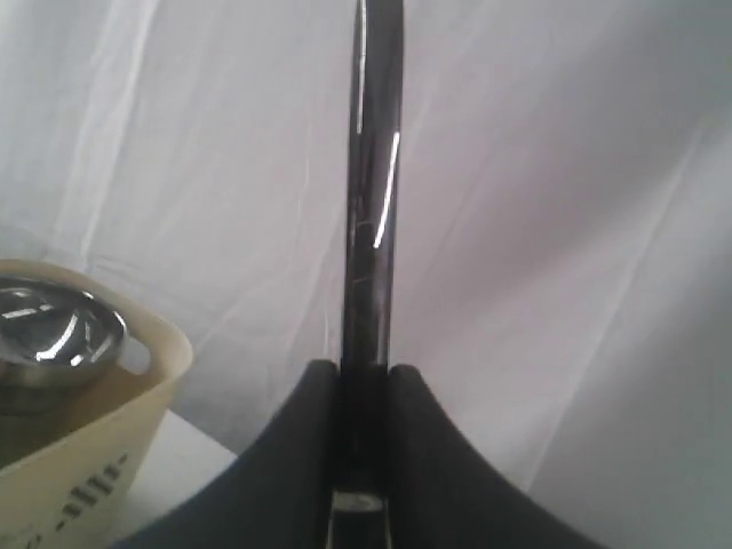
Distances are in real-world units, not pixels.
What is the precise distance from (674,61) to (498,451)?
35.1cm

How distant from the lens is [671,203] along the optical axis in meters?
0.438

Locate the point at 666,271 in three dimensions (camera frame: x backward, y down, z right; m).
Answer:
(-0.445, 0.016, 0.236)

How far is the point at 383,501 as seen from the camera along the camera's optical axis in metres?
0.110

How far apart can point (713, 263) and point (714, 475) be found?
165 millimetres

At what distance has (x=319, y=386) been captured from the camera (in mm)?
101

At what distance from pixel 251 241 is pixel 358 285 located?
492 millimetres

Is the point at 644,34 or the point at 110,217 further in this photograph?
the point at 110,217

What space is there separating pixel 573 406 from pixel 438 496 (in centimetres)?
45.2

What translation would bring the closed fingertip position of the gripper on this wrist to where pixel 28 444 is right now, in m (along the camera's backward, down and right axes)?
(-0.263, 0.099, -0.226)

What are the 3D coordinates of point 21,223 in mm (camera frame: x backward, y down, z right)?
(-724, -35, -437)

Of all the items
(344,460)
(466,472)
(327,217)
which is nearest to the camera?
(466,472)

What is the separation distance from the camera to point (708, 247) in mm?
432

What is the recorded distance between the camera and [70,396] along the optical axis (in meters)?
0.377

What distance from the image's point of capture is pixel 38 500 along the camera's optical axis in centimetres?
29.3

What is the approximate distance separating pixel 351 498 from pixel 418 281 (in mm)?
419

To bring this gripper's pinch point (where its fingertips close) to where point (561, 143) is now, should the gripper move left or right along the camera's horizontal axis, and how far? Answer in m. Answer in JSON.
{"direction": "right", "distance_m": 0.162}

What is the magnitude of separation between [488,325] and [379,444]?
40.8cm

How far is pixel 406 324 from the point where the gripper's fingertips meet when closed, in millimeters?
419

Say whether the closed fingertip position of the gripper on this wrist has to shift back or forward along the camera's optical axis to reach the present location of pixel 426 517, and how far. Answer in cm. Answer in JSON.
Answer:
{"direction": "back", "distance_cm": 4.2}

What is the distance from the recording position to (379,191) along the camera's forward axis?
11.7cm

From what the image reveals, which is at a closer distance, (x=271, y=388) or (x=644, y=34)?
(x=644, y=34)

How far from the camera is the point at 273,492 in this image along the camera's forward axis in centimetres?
6.8

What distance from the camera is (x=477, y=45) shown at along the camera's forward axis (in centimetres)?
47.9

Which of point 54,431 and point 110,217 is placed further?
point 110,217

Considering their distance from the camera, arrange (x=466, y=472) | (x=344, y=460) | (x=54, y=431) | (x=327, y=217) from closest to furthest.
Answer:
(x=466, y=472), (x=344, y=460), (x=54, y=431), (x=327, y=217)

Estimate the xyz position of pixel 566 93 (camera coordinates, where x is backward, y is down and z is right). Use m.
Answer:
(-0.460, -0.128, 0.164)
